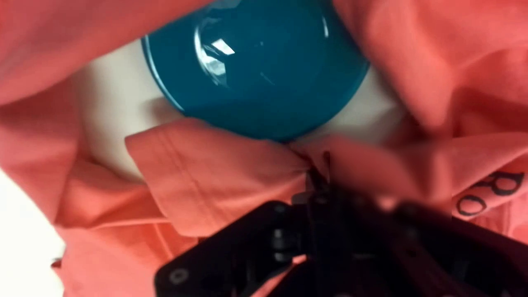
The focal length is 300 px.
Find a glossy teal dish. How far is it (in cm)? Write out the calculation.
Position in the image: (257, 62)
Endpoints: (176, 107), (343, 27)
Span in the image = √((343 - 176)² + (107 - 27)²) = 185 px
Physical span ≈ 8.8 cm
Distance from the camera = focal length × physical span / span in the image = 300 × 8.8 / 185 = 14.3 cm
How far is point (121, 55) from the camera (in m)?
0.14
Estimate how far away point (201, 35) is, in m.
0.14
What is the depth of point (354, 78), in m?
0.14
